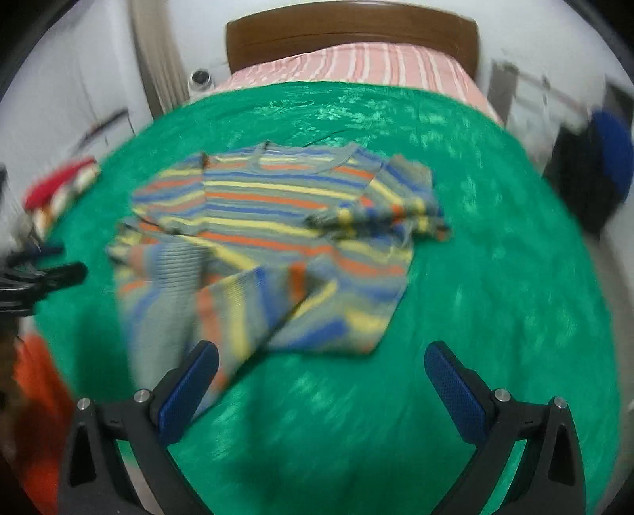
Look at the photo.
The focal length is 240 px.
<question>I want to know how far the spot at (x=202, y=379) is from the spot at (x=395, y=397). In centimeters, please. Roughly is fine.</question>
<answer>Roughly 12cm in a straight line.</answer>
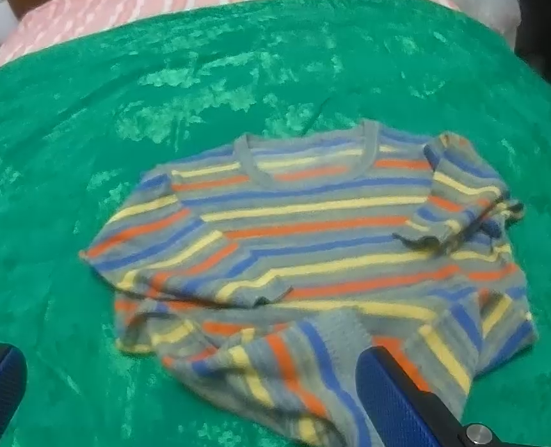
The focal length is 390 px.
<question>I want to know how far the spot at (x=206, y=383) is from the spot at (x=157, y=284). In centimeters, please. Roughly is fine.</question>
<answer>Roughly 10cm in a straight line.</answer>
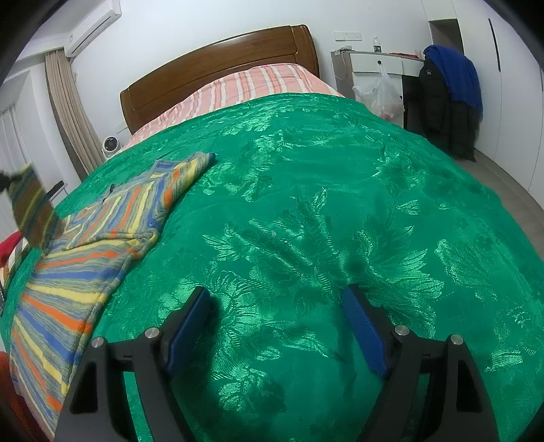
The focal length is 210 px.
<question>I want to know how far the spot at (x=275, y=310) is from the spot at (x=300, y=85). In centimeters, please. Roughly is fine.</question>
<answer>Roughly 127cm in a straight line.</answer>
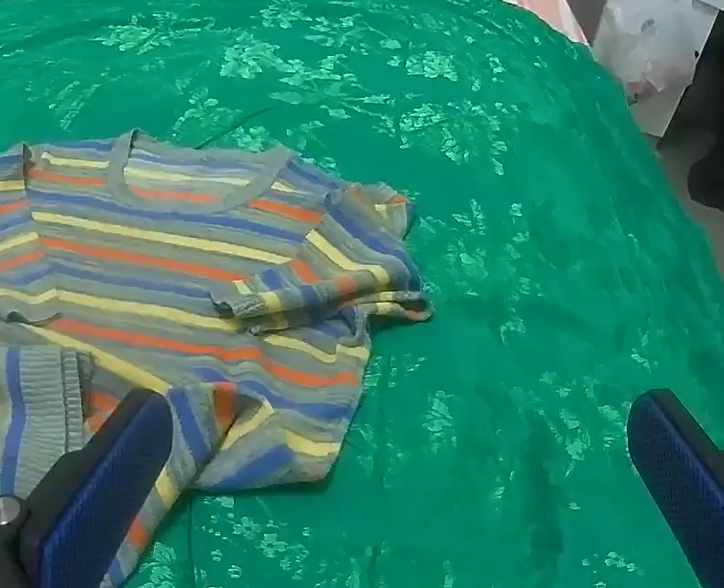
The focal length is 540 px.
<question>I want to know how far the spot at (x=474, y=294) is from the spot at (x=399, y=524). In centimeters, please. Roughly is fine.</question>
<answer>Roughly 19cm in a straight line.</answer>
